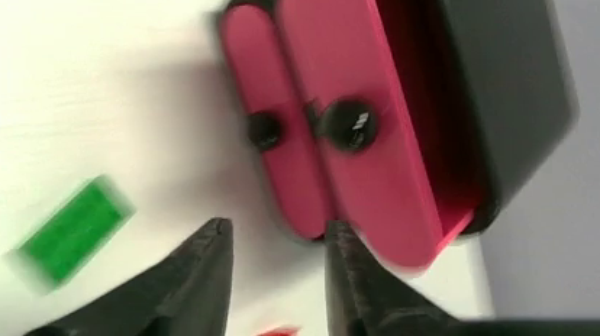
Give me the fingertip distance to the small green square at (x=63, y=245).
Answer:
21.6cm
